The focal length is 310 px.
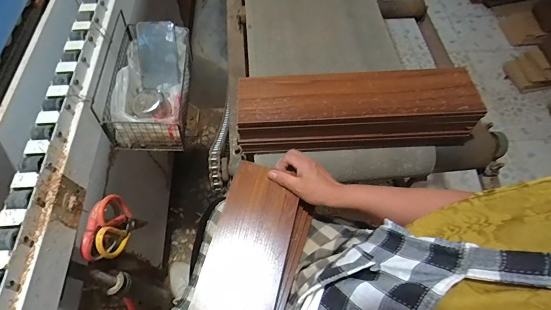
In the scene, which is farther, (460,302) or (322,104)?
(322,104)

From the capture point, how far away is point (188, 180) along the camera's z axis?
144.8 centimetres

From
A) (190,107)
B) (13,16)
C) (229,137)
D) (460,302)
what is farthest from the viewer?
(190,107)

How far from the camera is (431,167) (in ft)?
2.277

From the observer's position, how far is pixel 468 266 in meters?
0.237

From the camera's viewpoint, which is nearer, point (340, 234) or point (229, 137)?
point (340, 234)

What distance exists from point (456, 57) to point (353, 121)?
2007mm

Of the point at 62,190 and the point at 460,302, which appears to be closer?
the point at 460,302

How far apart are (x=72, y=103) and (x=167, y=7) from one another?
115.6cm

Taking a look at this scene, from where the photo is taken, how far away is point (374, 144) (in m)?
0.665

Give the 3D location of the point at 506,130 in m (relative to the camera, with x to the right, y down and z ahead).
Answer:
(1.285, -0.138, 1.718)

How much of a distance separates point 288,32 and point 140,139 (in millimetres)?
501

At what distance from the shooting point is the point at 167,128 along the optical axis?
570mm

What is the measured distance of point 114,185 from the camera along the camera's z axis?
82.5 cm

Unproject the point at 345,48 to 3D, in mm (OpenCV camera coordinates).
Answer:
(190, -289, 842)

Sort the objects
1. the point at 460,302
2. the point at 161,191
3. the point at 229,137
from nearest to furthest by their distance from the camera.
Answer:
the point at 460,302 → the point at 229,137 → the point at 161,191

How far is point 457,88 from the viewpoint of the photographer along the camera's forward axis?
625 mm

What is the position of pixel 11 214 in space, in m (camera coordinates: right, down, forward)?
(-0.321, 0.072, 0.375)

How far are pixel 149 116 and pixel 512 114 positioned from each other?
6.566 feet

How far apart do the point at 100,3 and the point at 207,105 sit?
1165 millimetres

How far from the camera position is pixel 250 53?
0.855 metres

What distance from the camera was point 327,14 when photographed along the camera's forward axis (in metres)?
0.856

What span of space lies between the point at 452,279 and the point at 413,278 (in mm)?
36
